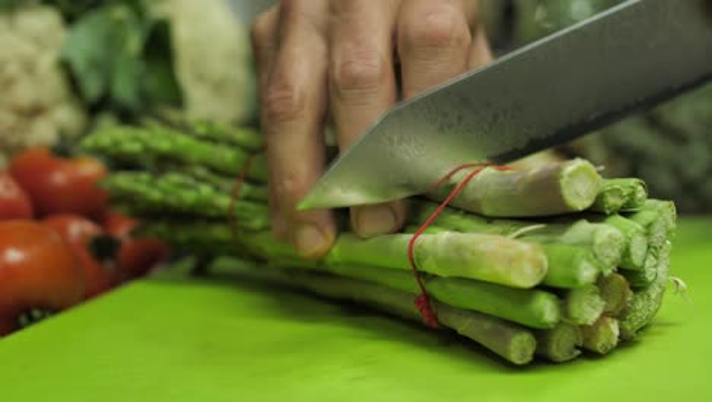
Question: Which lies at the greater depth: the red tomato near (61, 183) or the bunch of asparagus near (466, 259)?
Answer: the red tomato

